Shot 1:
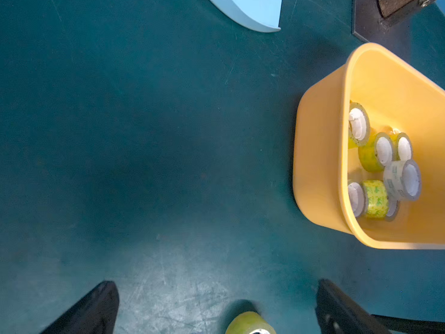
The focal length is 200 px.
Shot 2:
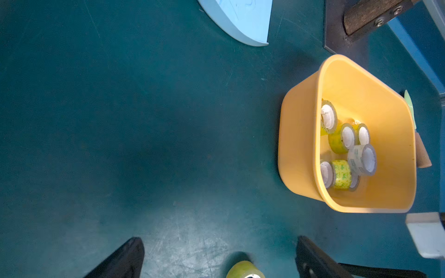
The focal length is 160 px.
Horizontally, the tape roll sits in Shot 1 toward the right.
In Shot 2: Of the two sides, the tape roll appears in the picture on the right.
